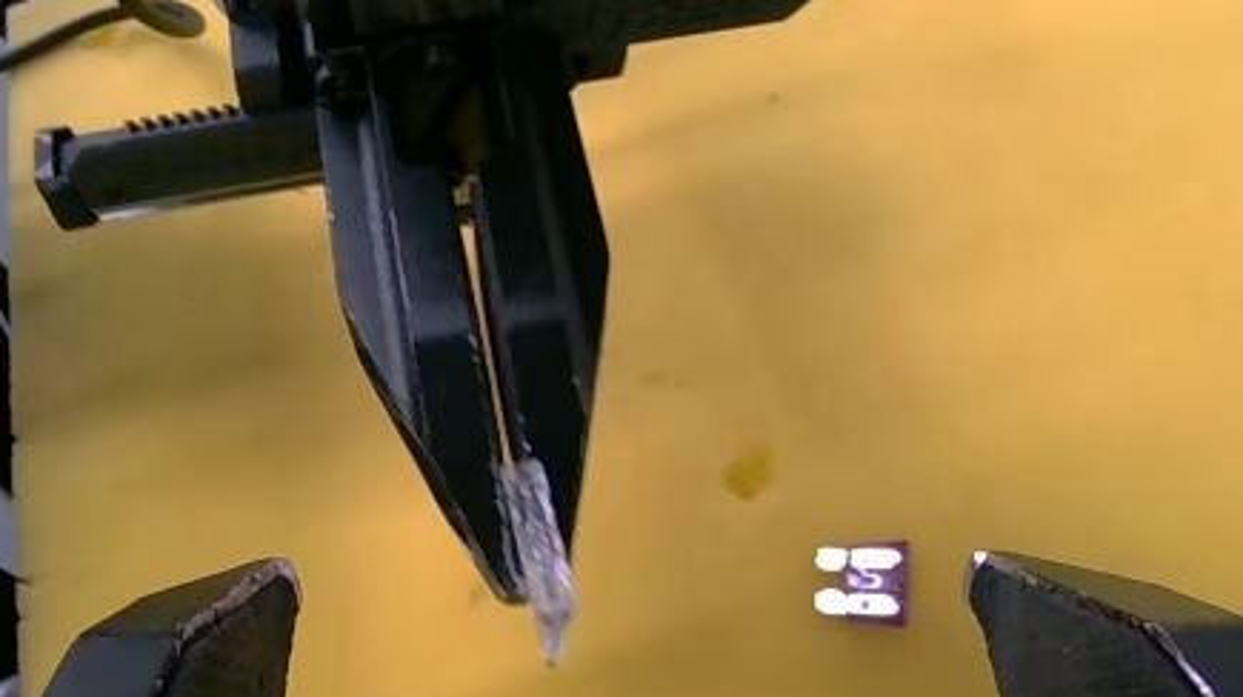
width across the purple fuse at x=861, y=581: 1.6 cm
range to the purple fuse at x=861, y=581: 22.7 cm
